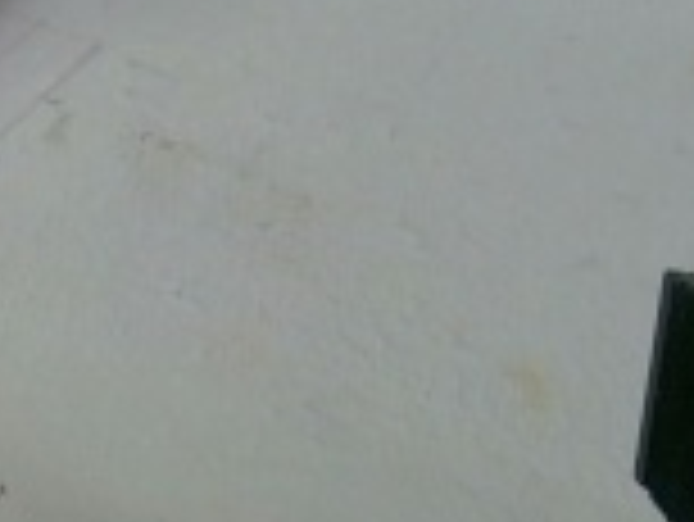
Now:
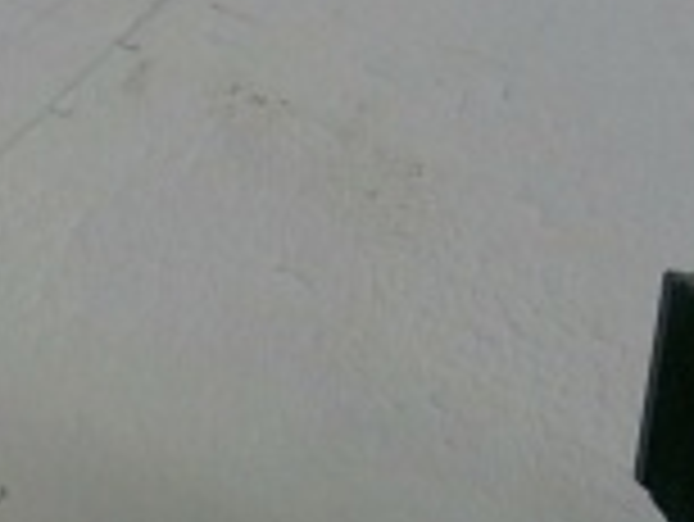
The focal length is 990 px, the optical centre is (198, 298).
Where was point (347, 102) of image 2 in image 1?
[246, 144]
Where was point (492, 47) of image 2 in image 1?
[381, 92]
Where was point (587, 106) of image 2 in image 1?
[464, 142]
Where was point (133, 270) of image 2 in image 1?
[45, 298]
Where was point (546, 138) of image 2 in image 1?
[425, 171]
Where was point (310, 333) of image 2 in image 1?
[201, 349]
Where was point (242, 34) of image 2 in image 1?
[155, 86]
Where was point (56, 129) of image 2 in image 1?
out of view
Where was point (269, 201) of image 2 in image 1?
[171, 234]
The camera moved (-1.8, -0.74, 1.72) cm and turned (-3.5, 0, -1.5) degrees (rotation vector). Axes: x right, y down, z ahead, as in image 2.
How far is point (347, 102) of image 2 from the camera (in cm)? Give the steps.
Match in image 1: (246, 144)
Lens distortion: small
With the camera's turn undone = (246, 144) rotated by (3.5, 0, 1.5) degrees = (251, 83)
Disparity in x = 251 - 347 = -96 px
Pixels from centre = 251 - 198 = 53 px
Depth = (focal length · move right - pixels from centre · move ahead) / disparity = (990 · (-1.8) - 53 · 1.72) / (-96) = (-1782 - 91.16) / (-96) = -1873.16 / (-96) = 19.5 cm
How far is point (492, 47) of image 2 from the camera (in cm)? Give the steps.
Match in image 1: (381, 92)
Lens distortion: small
With the camera's turn undone = (381, 92) rotated by (3.5, 0, 1.5) degrees = (390, 33)
Disparity in x = 390 - 492 = -102 px
Pixels from centre = 390 - 198 = 192 px
Depth = (focal length · move right - pixels from centre · move ahead) / disparity = (990 · (-1.8) - 192 · 1.72) / (-102) = (-1782 - 330.24) / (-102) = -2112.24 / (-102) = 20.7 cm
